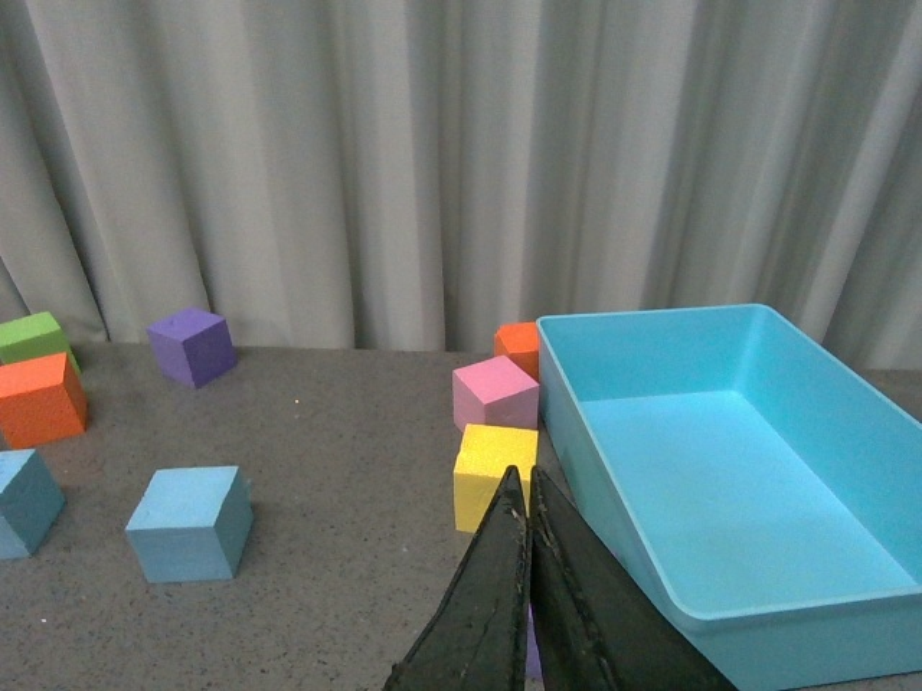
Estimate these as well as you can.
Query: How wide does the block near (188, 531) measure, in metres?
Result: 0.088 m
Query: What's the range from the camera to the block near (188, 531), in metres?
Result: 0.383 m
